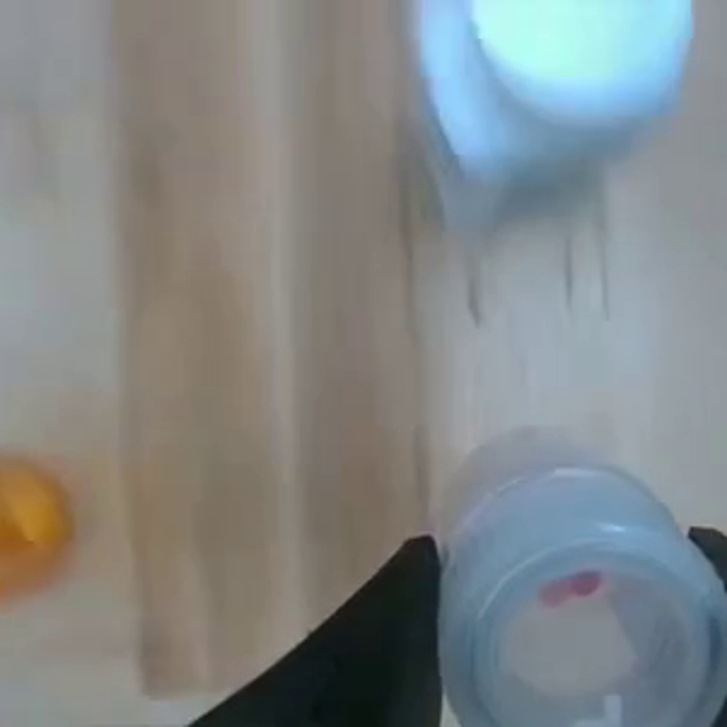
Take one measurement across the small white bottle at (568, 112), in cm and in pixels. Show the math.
Physical size ≈ 4.6 cm
Edge pixels: (426, 112), (665, 112)
Size in the image = 665 − 426 = 239 px
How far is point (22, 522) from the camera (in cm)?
18.4
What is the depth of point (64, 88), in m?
0.202
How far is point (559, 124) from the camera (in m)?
0.135
